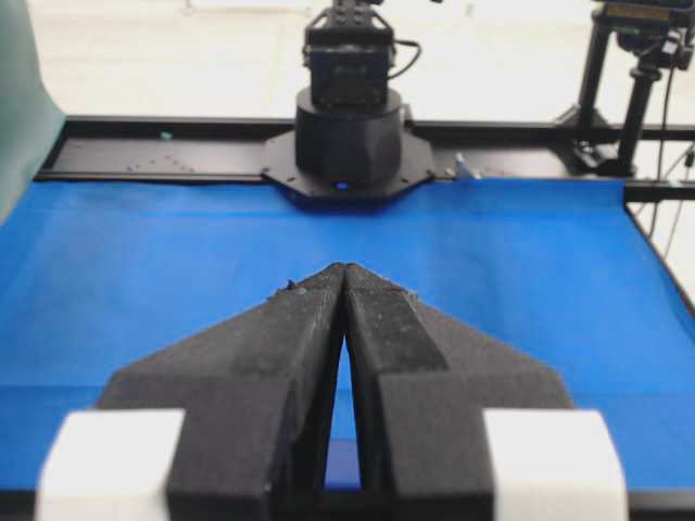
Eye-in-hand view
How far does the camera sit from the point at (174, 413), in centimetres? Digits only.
8.0
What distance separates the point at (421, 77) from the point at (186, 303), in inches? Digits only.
85.5
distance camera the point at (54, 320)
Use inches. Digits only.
24.1
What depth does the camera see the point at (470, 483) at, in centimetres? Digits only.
7.5
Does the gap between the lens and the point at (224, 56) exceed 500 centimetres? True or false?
false
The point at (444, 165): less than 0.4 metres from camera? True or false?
false
